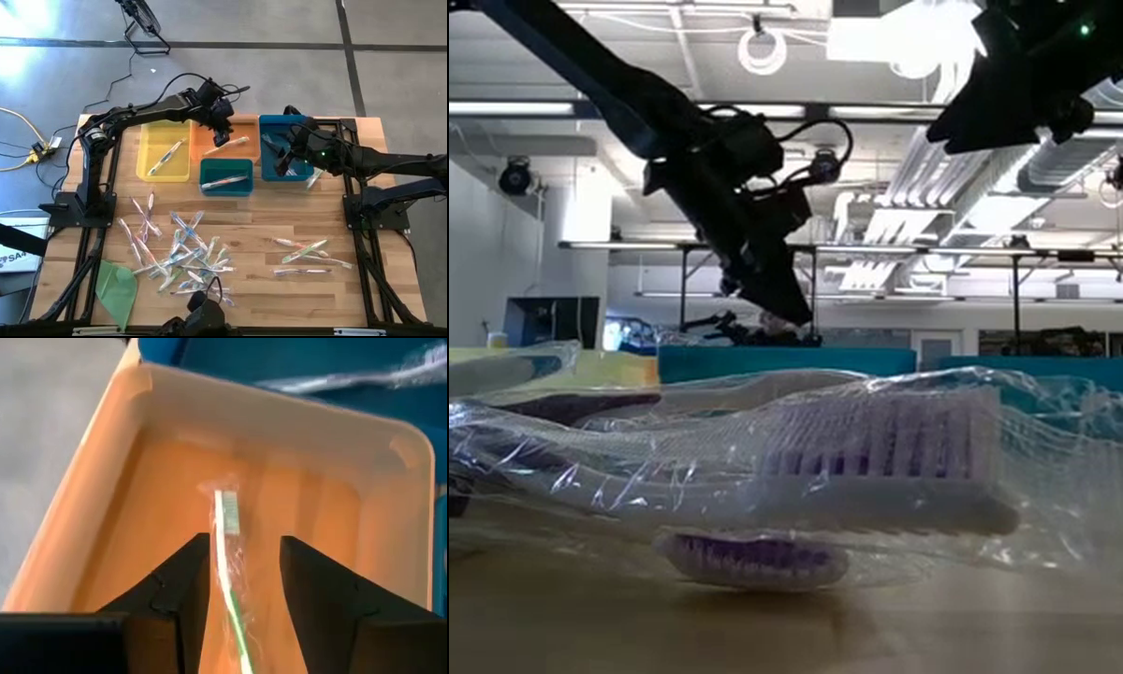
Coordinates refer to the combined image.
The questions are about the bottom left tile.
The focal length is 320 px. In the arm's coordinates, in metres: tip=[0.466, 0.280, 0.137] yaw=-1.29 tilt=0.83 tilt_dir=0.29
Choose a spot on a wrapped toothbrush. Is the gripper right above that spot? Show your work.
Wrapped toothbrush: at (228, 564)
Where the gripper would land: (238, 601)
Offset right in the image ~ -0.006 m
Offset up in the image ~ 0.023 m
Image right, in the arm's axes = (cos(yaw), sin(yaw)) = (cos(-1.29), sin(-1.29)) = (0.277, -0.961)
Image up, in the arm's axes = (-sin(yaw), cos(yaw)) = (0.961, 0.277)
Move = offset right * image right + offset up * image up = -0.006 * (0.277, -0.961) + 0.023 * (0.961, 0.277) = (0.020, 0.012) m
Goal = tip + move = (0.466, 0.280) + (0.020, 0.012) = (0.486, 0.292) m
Distance to move = sqrt(0.020**2 + 0.012**2) = 0.023 m
Lined up (within 0.02 m)? 0.023 >= 0.02, so no
